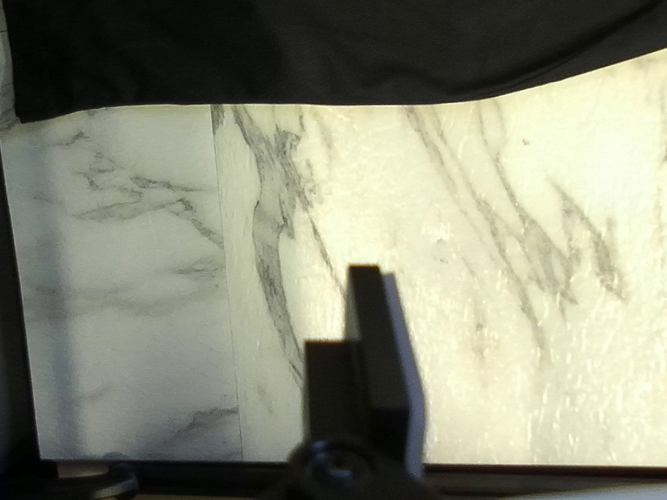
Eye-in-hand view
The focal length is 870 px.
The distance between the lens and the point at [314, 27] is 0.552 m.
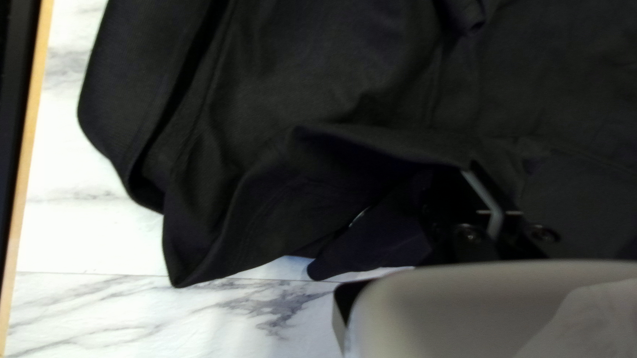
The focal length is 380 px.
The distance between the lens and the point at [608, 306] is 0.073 m.
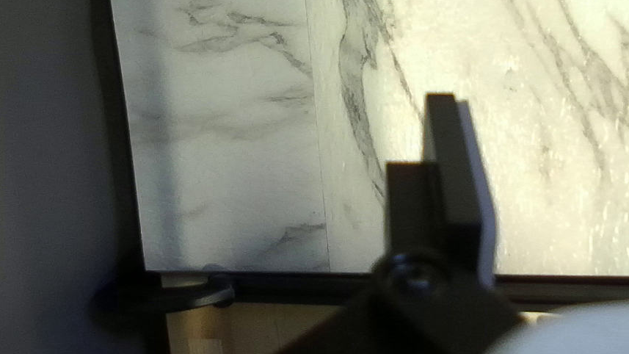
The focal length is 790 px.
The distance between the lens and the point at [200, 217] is 0.640 m.
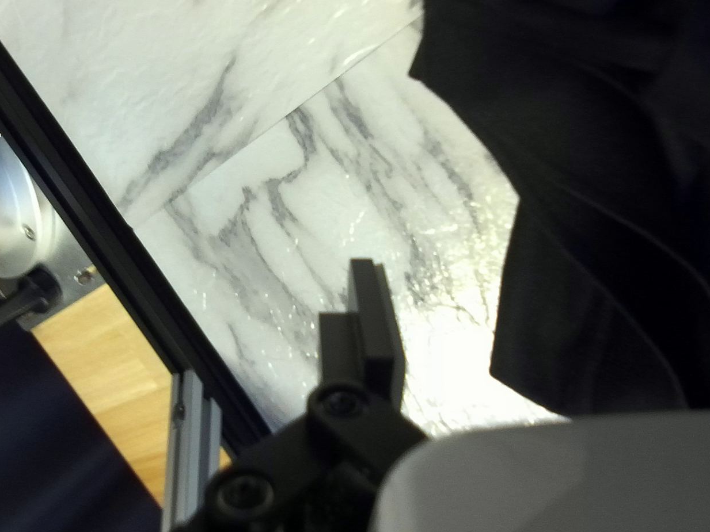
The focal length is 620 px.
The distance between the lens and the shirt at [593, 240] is 0.199 m.
